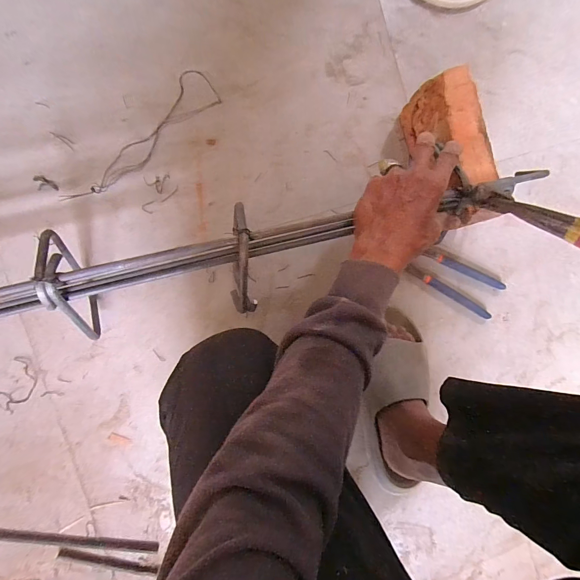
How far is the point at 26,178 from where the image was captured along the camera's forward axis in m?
0.424

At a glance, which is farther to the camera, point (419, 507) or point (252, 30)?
point (419, 507)

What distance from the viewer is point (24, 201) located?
43.2 cm

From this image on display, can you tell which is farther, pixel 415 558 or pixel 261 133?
pixel 415 558

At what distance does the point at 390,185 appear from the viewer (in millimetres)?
345

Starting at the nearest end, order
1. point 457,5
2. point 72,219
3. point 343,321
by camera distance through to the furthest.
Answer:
point 343,321
point 72,219
point 457,5

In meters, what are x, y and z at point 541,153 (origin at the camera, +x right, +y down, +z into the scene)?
(0.405, -0.220, 0.533)

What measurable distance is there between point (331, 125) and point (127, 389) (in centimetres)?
47.5

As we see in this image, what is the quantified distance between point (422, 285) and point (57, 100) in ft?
1.856

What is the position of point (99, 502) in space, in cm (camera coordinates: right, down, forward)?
(-26.1, 29.1, 45.2)

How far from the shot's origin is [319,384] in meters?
0.250

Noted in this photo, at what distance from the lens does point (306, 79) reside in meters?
0.472

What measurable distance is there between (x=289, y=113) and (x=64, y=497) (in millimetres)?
613

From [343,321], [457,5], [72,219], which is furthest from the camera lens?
[457,5]

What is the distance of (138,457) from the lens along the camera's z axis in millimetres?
459

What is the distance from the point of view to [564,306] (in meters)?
0.539

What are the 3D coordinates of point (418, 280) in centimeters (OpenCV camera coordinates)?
(19.7, -1.5, 50.4)

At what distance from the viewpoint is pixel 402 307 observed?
508mm

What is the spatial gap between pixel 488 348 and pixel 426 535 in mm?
308

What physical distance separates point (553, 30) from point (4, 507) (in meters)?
1.070

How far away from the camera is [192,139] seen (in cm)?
45.8

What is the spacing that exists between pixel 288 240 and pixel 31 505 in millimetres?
488
